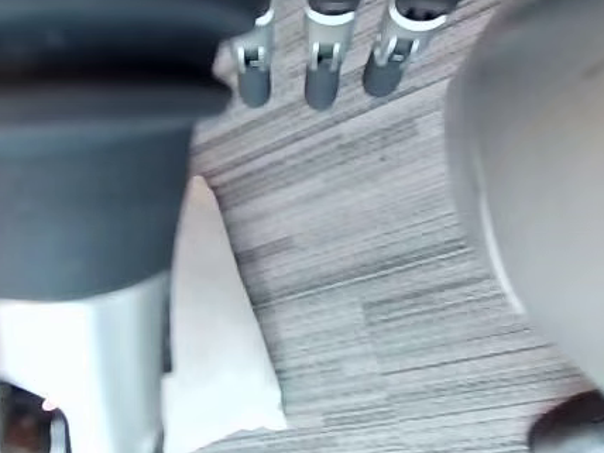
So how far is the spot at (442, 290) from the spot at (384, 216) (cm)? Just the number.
11.3
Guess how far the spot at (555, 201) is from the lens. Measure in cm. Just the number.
9.5
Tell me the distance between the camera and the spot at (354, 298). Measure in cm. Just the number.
58.3
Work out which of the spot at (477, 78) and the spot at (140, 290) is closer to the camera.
spot at (140, 290)
